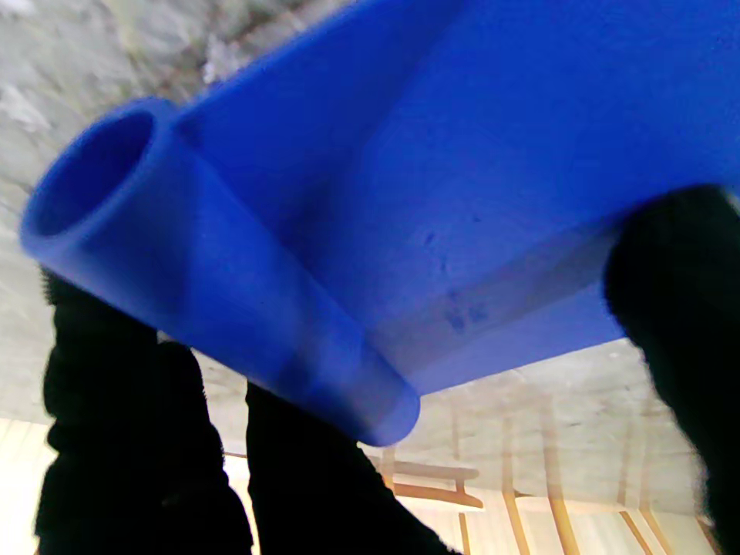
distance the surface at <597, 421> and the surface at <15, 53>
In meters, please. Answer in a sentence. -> The distance separating the surface at <597, 421> and the surface at <15, 53> is roughly 0.230 m.
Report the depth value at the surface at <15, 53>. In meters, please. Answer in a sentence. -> The surface at <15, 53> sits 0.055 m from the camera.
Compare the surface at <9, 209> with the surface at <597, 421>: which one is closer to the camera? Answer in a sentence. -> Of the surface at <9, 209> and the surface at <597, 421>, the shallower in depth is the surface at <9, 209>.
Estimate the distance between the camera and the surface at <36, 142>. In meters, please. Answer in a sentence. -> Along the camera's viewing axis, the surface at <36, 142> is 0.068 m out.
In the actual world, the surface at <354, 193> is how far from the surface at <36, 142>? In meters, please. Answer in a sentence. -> The segment joining the surface at <354, 193> and the surface at <36, 142> has a length of 0.058 m.
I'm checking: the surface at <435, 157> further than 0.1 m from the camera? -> nope
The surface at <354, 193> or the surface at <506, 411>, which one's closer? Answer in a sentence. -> In the comparison between the surface at <506, 411> and the surface at <354, 193>, the closer to the camera is the surface at <354, 193>.
